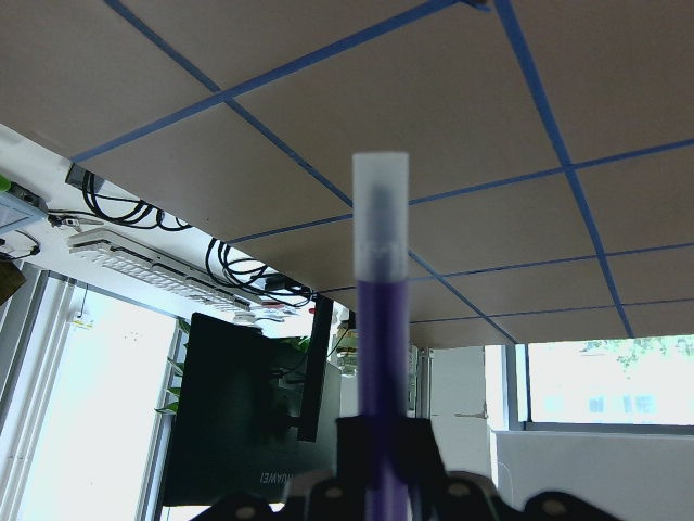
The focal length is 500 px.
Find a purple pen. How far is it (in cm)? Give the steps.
Location: (380, 170)
Opposite edges: (359, 337), (408, 336)
Size in pixels = sqrt((408 - 359)**2 + (337 - 336)**2) = 49 px
Actual size ~ 1.5 cm
Distance = focal length * actual size / size in pixels = 500 * 1.5 / 49 = 15.3 cm
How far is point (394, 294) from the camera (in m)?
0.15
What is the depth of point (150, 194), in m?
0.62
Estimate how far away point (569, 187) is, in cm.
53.6
